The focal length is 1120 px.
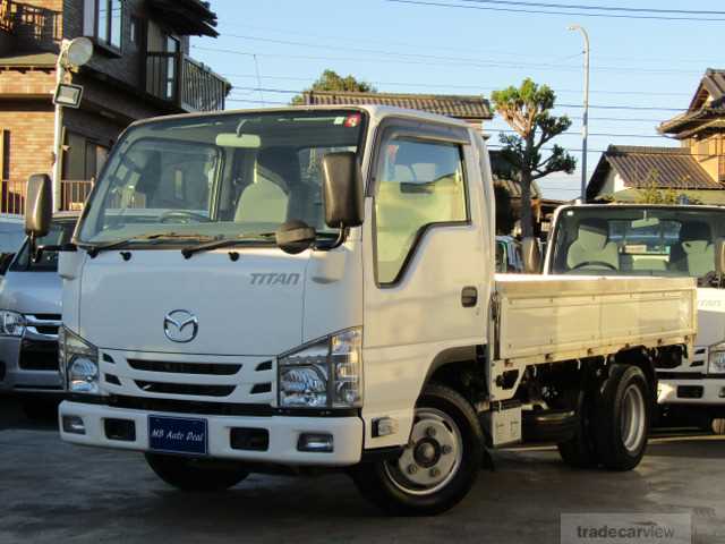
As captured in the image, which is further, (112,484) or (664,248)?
(664,248)

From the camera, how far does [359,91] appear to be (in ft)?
173

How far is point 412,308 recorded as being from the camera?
20.6 feet

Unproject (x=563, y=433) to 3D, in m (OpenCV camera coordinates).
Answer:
(1.42, 1.14, 7.90)

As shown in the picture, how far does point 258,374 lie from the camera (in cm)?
593

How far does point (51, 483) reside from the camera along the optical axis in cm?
767

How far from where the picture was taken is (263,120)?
6.57 metres

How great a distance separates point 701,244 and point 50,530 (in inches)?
268

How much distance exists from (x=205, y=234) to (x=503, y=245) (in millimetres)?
11146

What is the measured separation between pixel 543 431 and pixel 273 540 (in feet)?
7.64

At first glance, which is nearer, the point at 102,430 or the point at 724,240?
the point at 102,430

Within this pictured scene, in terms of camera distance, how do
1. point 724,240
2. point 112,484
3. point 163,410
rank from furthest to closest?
point 724,240 > point 112,484 > point 163,410

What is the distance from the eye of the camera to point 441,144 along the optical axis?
684 cm

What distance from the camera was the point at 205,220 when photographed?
6.41 meters

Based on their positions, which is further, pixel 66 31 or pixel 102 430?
pixel 66 31

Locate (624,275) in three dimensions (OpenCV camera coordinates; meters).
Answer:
(2.46, 0.04, 10.54)

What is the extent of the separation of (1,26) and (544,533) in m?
19.5

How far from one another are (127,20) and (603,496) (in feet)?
72.4

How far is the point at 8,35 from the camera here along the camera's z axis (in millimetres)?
23281

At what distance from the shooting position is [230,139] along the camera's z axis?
6676 mm

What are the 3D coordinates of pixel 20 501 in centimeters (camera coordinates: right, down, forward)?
(-216, 145, 709)

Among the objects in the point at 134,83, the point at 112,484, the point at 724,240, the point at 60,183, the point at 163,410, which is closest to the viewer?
the point at 163,410

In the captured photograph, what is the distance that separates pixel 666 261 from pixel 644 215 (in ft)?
1.67
